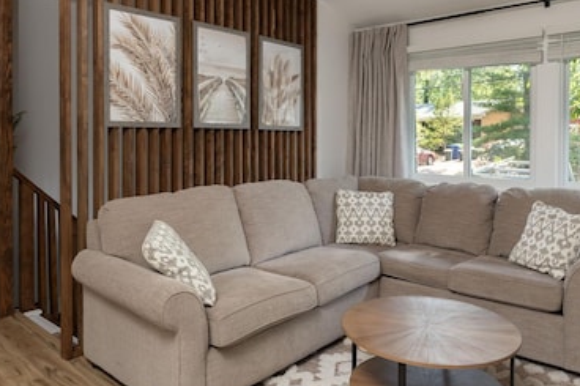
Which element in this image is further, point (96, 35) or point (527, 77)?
point (527, 77)

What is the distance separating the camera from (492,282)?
291 cm

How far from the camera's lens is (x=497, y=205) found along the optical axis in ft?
11.6

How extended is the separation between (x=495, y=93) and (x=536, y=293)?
197 centimetres

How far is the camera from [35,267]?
3649 millimetres

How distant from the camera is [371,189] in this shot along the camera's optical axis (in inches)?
163

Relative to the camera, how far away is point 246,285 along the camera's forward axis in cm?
255

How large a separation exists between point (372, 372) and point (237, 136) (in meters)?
1.96

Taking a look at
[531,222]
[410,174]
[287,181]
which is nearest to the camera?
[531,222]

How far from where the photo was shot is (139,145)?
2989mm

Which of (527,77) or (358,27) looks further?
(358,27)

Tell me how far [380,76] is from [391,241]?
1.67 m

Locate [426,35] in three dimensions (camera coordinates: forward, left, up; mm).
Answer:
(4328, -1245, 1447)

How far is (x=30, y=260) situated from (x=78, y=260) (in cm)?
128

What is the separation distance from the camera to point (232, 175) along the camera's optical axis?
3.62 metres

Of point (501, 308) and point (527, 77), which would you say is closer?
point (501, 308)

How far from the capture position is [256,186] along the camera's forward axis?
3.44 metres

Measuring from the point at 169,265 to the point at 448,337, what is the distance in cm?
127

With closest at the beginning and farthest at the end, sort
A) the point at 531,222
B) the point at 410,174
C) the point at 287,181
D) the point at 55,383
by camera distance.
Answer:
1. the point at 55,383
2. the point at 531,222
3. the point at 287,181
4. the point at 410,174

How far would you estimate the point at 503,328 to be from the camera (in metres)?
2.15

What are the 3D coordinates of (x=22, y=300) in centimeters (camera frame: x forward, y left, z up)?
(355, 194, -77)

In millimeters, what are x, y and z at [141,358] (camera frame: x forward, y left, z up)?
(2321, 699, -769)

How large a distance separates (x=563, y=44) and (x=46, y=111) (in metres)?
4.33
